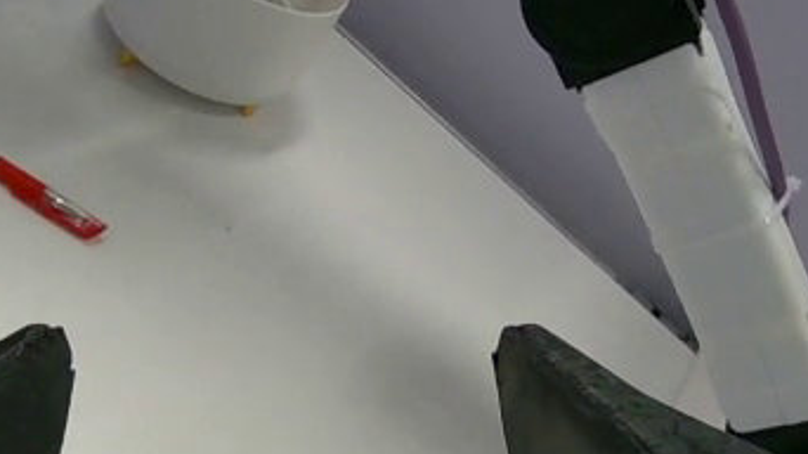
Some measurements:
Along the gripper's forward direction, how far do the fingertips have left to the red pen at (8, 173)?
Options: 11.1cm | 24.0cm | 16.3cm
24.0cm
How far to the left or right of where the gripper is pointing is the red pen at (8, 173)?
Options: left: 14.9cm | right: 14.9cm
left: 14.9cm
